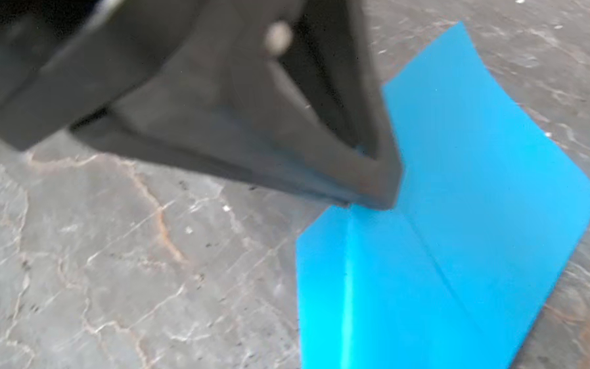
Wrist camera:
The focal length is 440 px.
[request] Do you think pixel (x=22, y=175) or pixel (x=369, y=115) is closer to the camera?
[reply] Measured from the camera, the closer of pixel (x=22, y=175) and pixel (x=369, y=115) is pixel (x=369, y=115).
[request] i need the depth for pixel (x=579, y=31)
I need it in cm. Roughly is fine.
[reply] The depth of pixel (x=579, y=31) is 27 cm.
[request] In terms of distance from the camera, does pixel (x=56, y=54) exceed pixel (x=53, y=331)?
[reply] no
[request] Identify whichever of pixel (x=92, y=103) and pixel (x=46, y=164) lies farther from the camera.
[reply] Measured from the camera, the farther of pixel (x=92, y=103) and pixel (x=46, y=164) is pixel (x=46, y=164).
